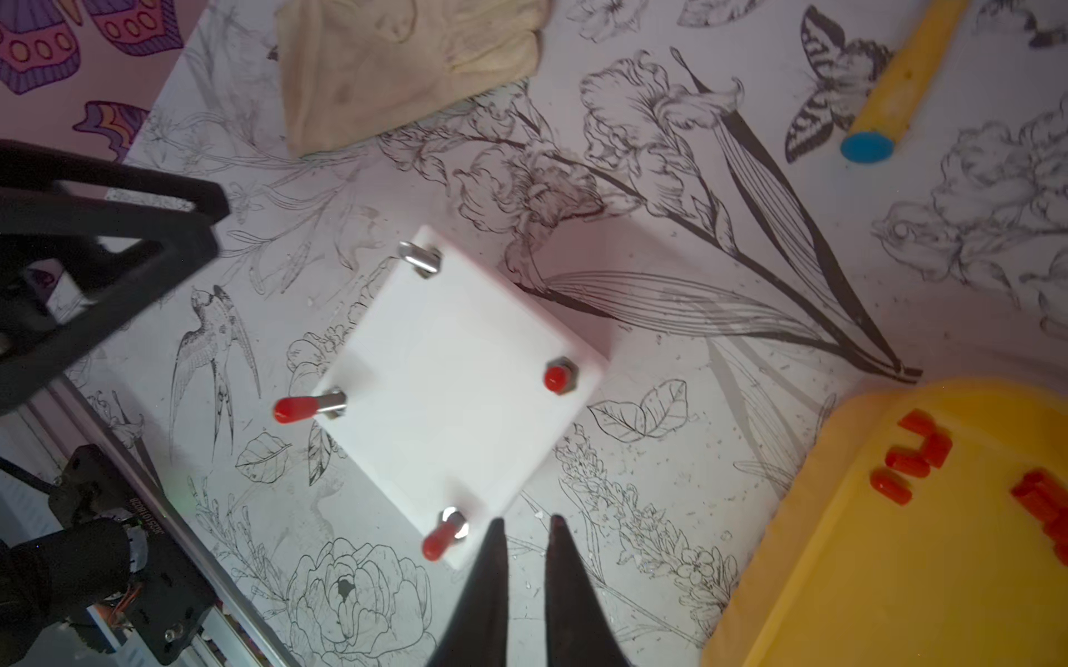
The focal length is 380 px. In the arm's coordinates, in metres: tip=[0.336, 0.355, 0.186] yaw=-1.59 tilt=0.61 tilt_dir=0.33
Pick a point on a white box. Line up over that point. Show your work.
White box: pixel (462, 392)
Going straight down, the gripper lands at: (583, 433)
Error right in the image ≈ -0.045 m
Error up in the image ≈ 0.031 m
Image right, in the arm's axes = (cos(yaw), sin(yaw)) = (cos(-1.59), sin(-1.59)) = (-0.019, -1.000)
Image up, in the arm's axes = (-sin(yaw), cos(yaw)) = (1.000, -0.019)
Move = error right × image right + error up × image up = -0.045 × (-0.019, -1.000) + 0.031 × (1.000, -0.019) = (0.032, 0.044) m
New position = tip + move = (0.336, 0.355) + (0.032, 0.044) = (0.368, 0.399) m
Distance to move = √(0.032² + 0.044²) = 0.054 m
Already lined up (within 0.02 m)? 0.054 ≥ 0.02, so no
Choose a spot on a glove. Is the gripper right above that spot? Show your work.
Glove: pixel (405, 63)
Going straight down, the gripper lands at: (583, 433)
Error right in the image ≈ -0.138 m
Error up in the image ≈ 0.271 m
Image right, in the arm's axes = (cos(yaw), sin(yaw)) = (cos(-1.59), sin(-1.59)) = (-0.019, -1.000)
Image up, in the arm's axes = (-sin(yaw), cos(yaw)) = (1.000, -0.019)
Move = error right × image right + error up × image up = -0.138 × (-0.019, -1.000) + 0.271 × (1.000, -0.019) = (0.274, 0.133) m
New position = tip + move = (0.336, 0.355) + (0.274, 0.133) = (0.610, 0.488) m
Distance to move = √(0.274² + 0.133²) = 0.305 m
Lined up (within 0.02 m)? 0.305 ≥ 0.02, so no
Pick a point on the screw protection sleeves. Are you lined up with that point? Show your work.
Screw protection sleeves: pixel (919, 457)
Going straight down, the gripper lands at: (583, 433)
Error right in the image ≈ 0.190 m
Error up in the image ≈ -0.004 m
Image right, in the arm's axes = (cos(yaw), sin(yaw)) = (cos(-1.59), sin(-1.59)) = (-0.019, -1.000)
Image up, in the arm's axes = (-sin(yaw), cos(yaw)) = (1.000, -0.019)
Move = error right × image right + error up × image up = 0.190 × (-0.019, -1.000) + (-0.004) × (1.000, -0.019) = (-0.008, -0.190) m
New position = tip + move = (0.336, 0.355) + (-0.008, -0.190) = (0.328, 0.165) m
Distance to move = √((-0.008)² + (-0.190)²) = 0.190 m
Lined up (within 0.02 m)? 0.190 ≥ 0.02, so no
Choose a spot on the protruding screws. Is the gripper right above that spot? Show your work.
Protruding screws: pixel (557, 378)
Going straight down, the gripper lands at: (583, 433)
Error right in the image ≈ 0.001 m
Error up in the image ≈ 0.037 m
Image right, in the arm's axes = (cos(yaw), sin(yaw)) = (cos(-1.59), sin(-1.59)) = (-0.019, -1.000)
Image up, in the arm's axes = (-sin(yaw), cos(yaw)) = (1.000, -0.019)
Move = error right × image right + error up × image up = 0.001 × (-0.019, -1.000) + 0.037 × (1.000, -0.019) = (0.037, -0.002) m
New position = tip + move = (0.336, 0.355) + (0.037, -0.002) = (0.373, 0.353) m
Distance to move = √(0.037² + (-0.002)²) = 0.037 m
Lined up (within 0.02 m)? 0.037 ≥ 0.02, so no
